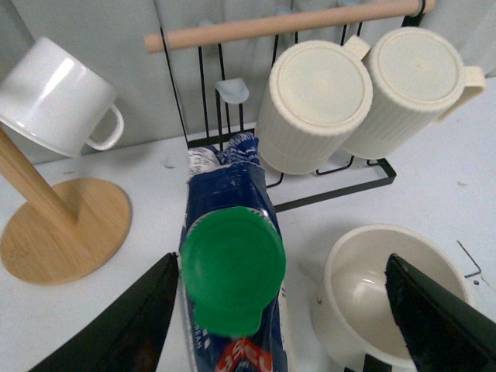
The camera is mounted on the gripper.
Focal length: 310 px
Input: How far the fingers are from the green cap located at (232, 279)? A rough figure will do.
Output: 24 millimetres
